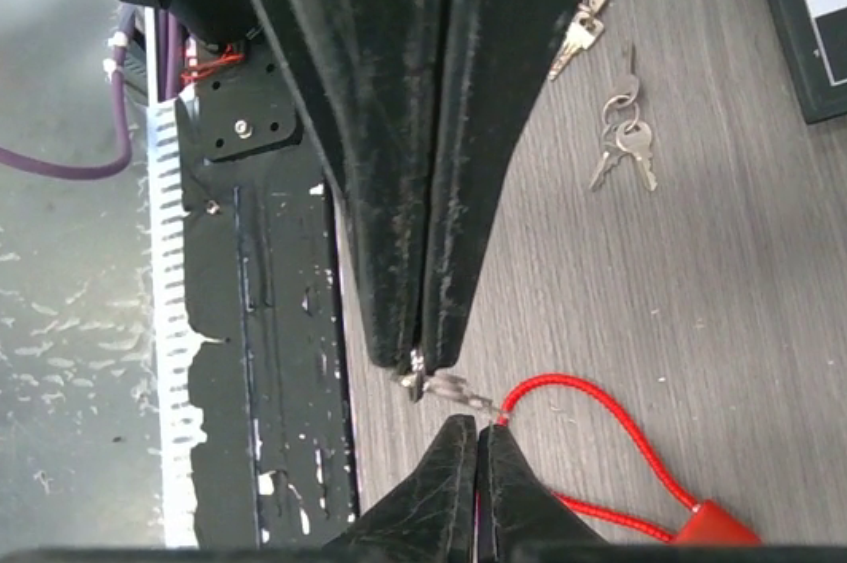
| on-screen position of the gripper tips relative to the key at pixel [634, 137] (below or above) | below |
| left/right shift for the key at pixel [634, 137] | 0.078 m right |
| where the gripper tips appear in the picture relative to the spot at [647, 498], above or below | above |
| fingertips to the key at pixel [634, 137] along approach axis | 0.239 m |
